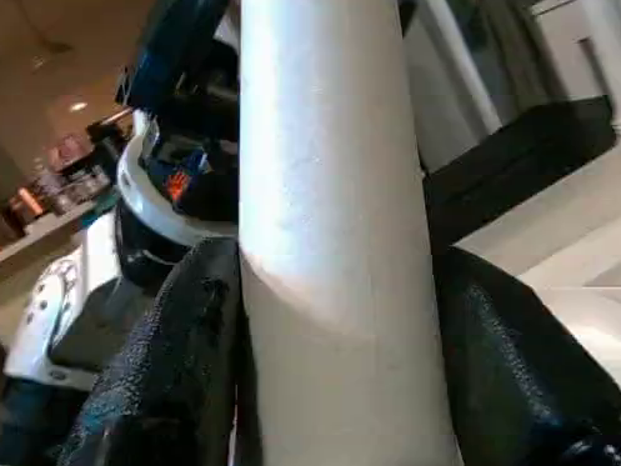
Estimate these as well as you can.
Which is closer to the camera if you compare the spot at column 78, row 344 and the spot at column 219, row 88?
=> spot at column 219, row 88
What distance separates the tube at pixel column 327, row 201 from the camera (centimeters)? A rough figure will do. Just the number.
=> 9
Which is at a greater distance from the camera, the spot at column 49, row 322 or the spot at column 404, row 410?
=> spot at column 49, row 322
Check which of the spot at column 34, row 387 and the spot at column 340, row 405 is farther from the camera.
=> spot at column 34, row 387
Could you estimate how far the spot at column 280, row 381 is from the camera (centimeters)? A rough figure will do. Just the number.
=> 9
